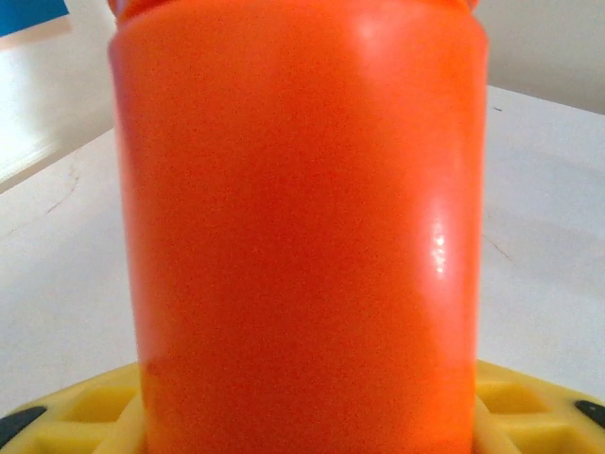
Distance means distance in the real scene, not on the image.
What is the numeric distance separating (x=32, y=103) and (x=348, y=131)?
49.3 cm

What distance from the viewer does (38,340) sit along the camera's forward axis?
287 millimetres

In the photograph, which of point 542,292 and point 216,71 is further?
point 542,292

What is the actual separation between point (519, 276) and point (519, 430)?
1.024 ft

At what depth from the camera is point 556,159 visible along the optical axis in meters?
0.432

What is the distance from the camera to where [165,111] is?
0.048 metres

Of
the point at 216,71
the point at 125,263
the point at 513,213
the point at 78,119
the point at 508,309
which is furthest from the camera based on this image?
the point at 78,119

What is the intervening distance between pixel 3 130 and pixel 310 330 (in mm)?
490

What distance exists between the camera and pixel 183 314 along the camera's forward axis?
5.1 centimetres

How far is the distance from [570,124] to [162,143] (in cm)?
58.1

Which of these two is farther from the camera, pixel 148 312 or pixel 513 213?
pixel 513 213

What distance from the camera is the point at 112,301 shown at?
0.309m

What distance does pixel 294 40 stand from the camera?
44 millimetres

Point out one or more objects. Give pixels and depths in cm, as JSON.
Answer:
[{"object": "bright orange cylindrical plastic bottle", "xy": [302, 227], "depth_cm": 4.7}]

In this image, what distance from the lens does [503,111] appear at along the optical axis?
502mm

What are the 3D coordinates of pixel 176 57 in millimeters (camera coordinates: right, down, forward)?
(-16, -22, 47)

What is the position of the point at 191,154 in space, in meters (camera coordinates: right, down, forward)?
(-0.014, -0.009, 0.048)

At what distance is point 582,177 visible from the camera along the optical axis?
41.2 centimetres
